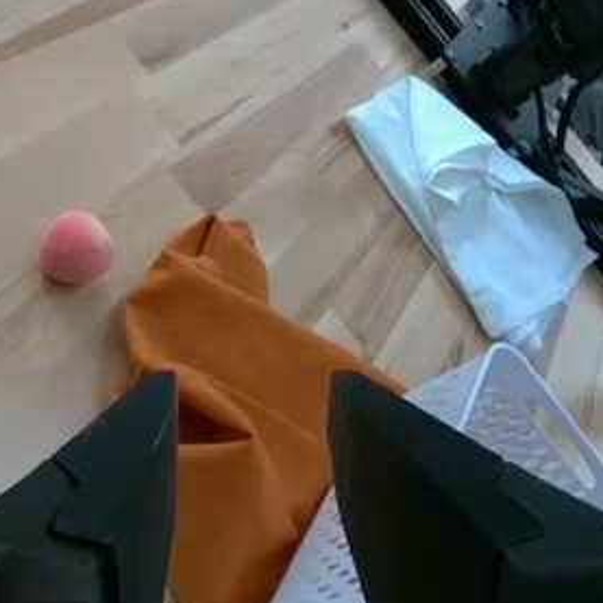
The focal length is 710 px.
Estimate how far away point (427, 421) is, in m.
0.087
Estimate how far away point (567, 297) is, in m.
0.606
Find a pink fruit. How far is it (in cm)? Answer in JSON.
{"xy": [77, 247], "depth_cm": 31.9}
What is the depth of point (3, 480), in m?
0.281
